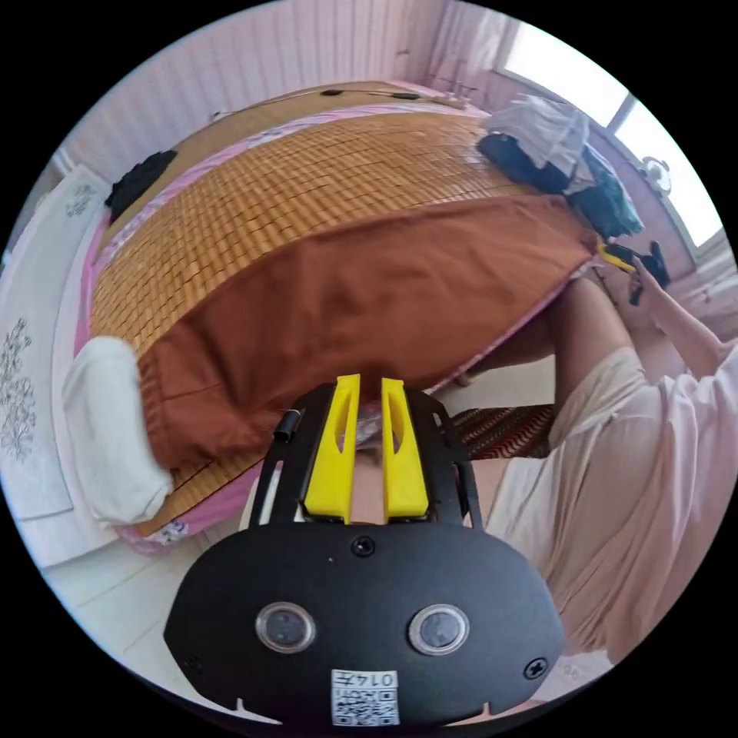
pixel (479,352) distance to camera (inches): 11.7
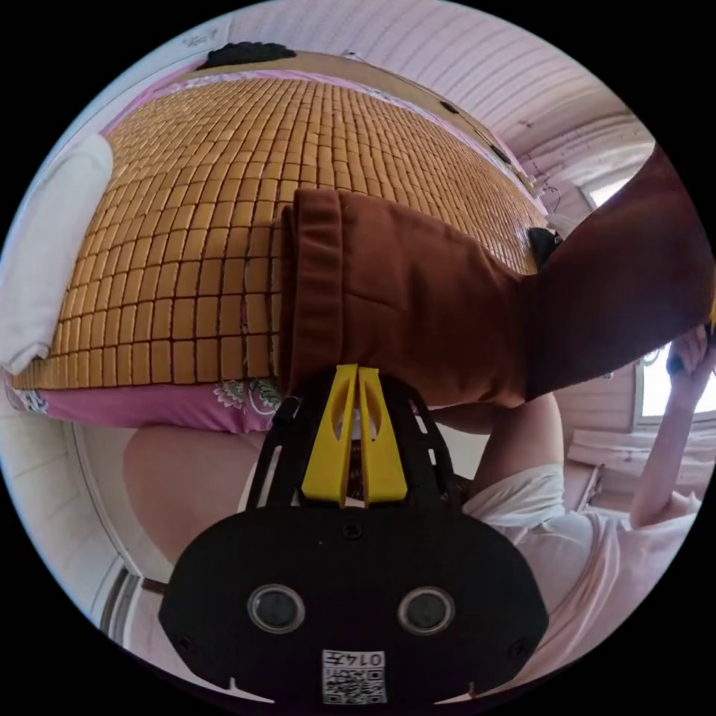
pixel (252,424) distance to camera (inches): 7.8
